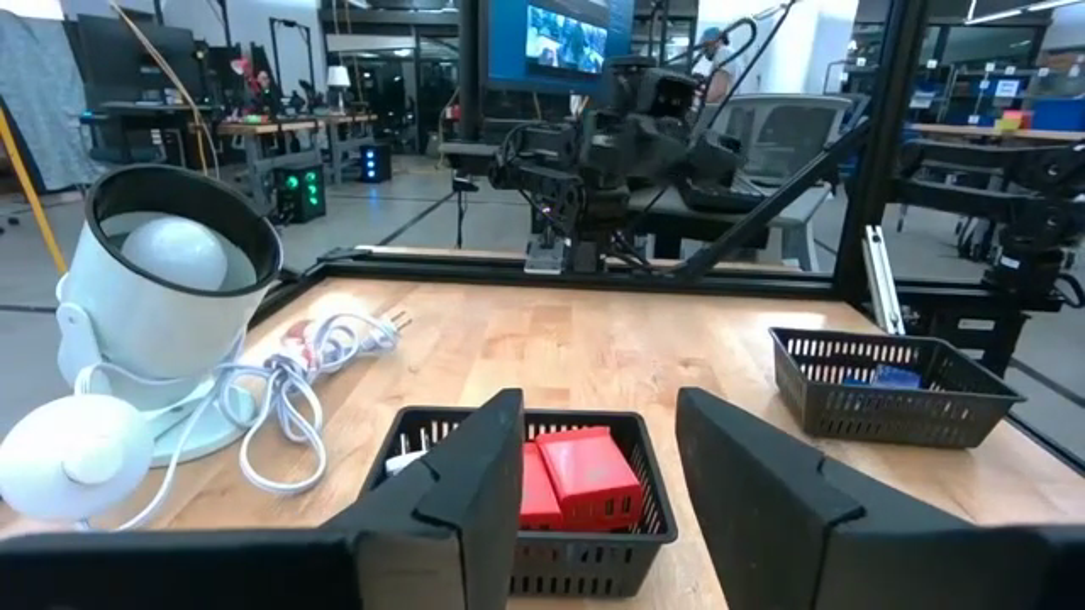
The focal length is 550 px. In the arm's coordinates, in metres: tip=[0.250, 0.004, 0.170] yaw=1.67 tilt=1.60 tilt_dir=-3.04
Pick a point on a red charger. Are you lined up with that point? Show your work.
Red charger: pixel (597, 485)
Where the gripper would land if it went straight down: below the picture
Gap right in the picture ~ 0.018 m
Gap up in the picture ~ 0.144 m
Picture right, in the arm's axes = (cos(yaw), sin(yaw)) = (cos(1.67), sin(1.67)) = (-0.099, 0.995)
Picture up, in the arm's axes = (-sin(yaw), cos(yaw)) = (-0.995, -0.099)
Move = gap right * picture right + gap up * picture up = 0.018 * (-0.099, 0.995) + 0.144 * (-0.995, -0.099) = (-0.145, 0.004) m
New position = tip + move = (0.250, 0.004) + (-0.145, 0.004) = (0.105, 0.008) m
Distance to move = sqrt((-0.145)**2 + 0.004**2) = 0.145 m
Lined up (within 0.02 m)? 0.145 >= 0.02, so no
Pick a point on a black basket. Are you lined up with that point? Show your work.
Black basket: pixel (946, 414)
Where the gripper would land if it went straight down: below the picture
Gap right in the picture ~ 0.289 m
Gap up in the picture ~ 0.263 m
Picture right, in the arm's axes = (cos(yaw), sin(yaw)) = (cos(1.67), sin(1.67)) = (-0.099, 0.995)
Picture up, in the arm's axes = (-sin(yaw), cos(yaw)) = (-0.995, -0.099)
Move = gap right * picture right + gap up * picture up = 0.289 * (-0.099, 0.995) + 0.263 * (-0.995, -0.099) = (-0.290, 0.262) m
New position = tip + move = (0.250, 0.004) + (-0.290, 0.262) = (-0.040, 0.266) m
Distance to move = sqrt((-0.290)**2 + 0.262**2) = 0.391 m
Lined up (within 0.02 m)? 0.391 >= 0.02, so no
